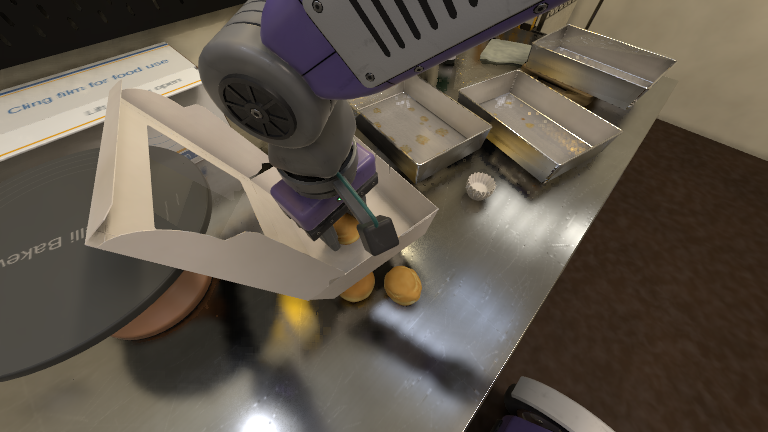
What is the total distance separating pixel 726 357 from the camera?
1077mm

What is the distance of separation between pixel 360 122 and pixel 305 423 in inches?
18.53

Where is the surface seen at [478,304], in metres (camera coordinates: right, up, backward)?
(0.123, -0.116, -0.358)

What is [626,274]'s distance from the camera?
1.28 metres

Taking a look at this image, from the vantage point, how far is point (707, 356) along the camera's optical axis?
107.8 cm

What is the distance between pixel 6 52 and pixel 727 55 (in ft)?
9.53

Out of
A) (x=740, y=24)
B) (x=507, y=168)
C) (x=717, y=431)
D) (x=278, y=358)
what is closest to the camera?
(x=278, y=358)

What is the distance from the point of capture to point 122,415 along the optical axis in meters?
0.28

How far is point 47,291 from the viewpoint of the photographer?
0.22 m

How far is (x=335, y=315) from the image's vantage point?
0.35 meters

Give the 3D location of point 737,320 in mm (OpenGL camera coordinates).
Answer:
(1499, -443, -1162)

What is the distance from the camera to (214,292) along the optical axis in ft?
1.18

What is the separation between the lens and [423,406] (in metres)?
0.29

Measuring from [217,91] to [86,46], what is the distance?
479 mm

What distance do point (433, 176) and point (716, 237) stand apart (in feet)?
6.12

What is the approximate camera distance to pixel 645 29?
178.1 cm

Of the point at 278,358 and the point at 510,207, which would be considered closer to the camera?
the point at 278,358

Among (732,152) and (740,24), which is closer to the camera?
(740,24)

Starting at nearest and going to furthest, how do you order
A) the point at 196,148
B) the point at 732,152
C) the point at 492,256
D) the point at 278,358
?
the point at 278,358 < the point at 196,148 < the point at 492,256 < the point at 732,152

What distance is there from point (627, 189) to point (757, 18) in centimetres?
110.0

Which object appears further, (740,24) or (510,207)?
(740,24)

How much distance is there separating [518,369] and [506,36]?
115.8 cm

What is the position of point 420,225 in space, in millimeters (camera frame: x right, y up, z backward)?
(42, -11, -312)
